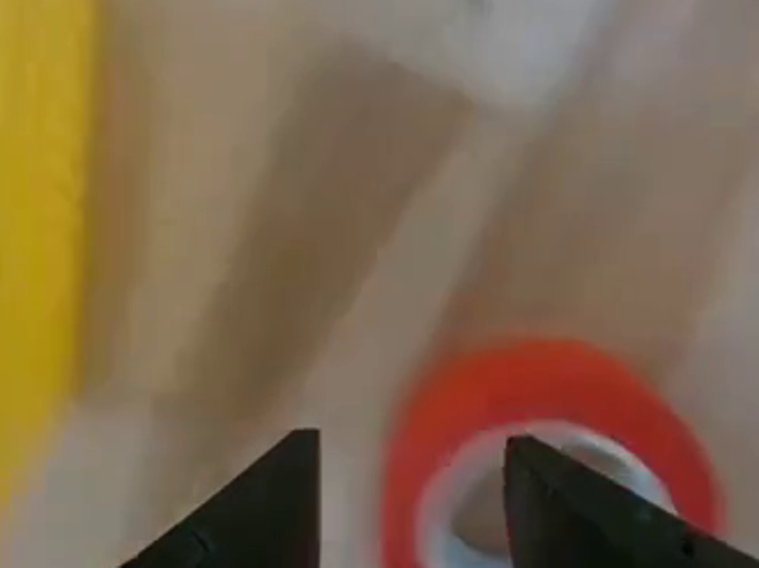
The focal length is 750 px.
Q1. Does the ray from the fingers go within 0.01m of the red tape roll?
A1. no

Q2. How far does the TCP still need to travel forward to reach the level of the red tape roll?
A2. 0.03m

